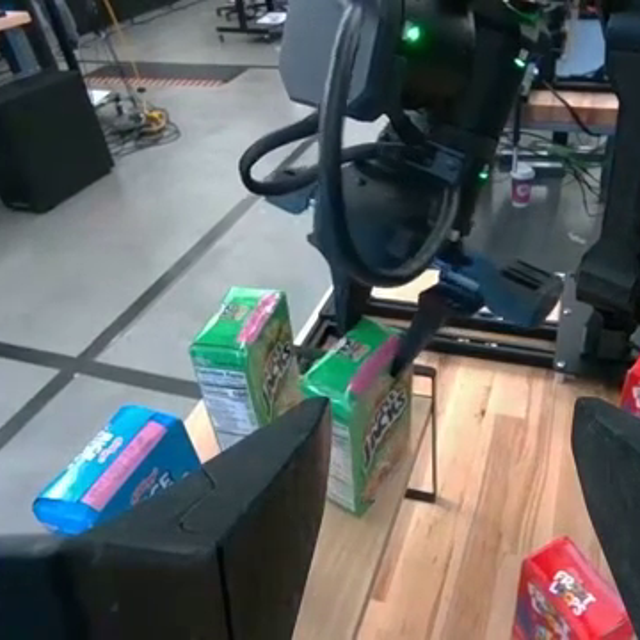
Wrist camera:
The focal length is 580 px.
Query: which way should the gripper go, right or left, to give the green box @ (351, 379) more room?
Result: Right
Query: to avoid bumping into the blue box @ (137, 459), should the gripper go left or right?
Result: Right
